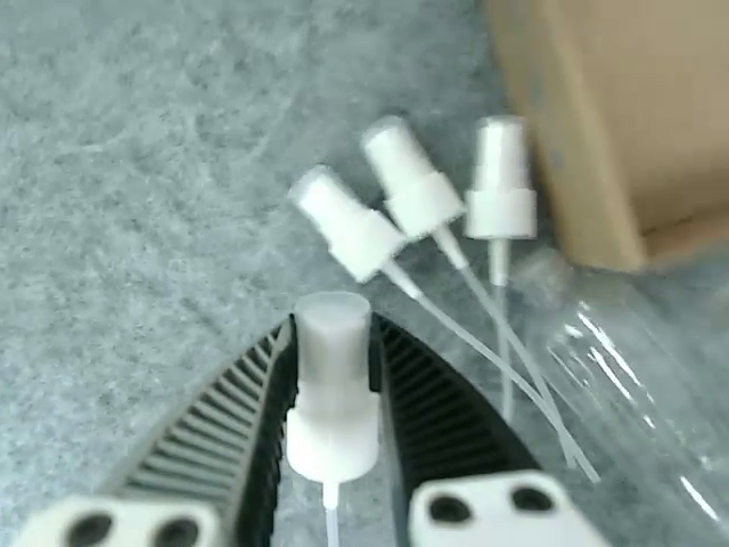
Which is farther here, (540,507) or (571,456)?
(571,456)

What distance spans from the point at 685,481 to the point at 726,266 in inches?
3.25

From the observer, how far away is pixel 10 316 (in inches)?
8.21

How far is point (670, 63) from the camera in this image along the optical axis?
194 millimetres

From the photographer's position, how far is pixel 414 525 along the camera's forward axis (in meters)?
0.073

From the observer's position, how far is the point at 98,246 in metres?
0.204

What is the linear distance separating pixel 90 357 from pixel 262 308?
7.3cm

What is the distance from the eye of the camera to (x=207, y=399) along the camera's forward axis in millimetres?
102

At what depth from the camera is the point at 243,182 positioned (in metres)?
0.199

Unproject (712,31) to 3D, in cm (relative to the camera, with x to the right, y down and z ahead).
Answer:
(13.1, -9.3, 19.2)

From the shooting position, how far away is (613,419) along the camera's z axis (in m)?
0.195

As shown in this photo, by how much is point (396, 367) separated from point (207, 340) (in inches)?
4.38

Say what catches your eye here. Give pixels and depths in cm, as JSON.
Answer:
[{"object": "bare bottle", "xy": [620, 342], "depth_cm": 19.3}]

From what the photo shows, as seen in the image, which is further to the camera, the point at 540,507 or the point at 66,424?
the point at 66,424

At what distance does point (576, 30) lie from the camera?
19.5cm

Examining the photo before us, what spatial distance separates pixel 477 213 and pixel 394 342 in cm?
7.4

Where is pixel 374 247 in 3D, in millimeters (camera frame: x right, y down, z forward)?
(3, -11, 182)
